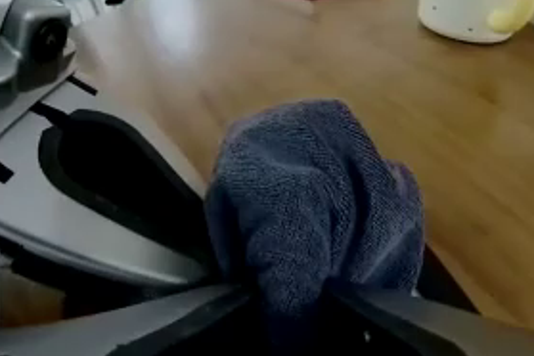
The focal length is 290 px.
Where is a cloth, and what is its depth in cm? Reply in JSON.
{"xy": [307, 205], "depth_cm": 10.0}
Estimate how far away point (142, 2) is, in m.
0.620
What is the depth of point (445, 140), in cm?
18.2
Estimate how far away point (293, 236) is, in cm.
9.5
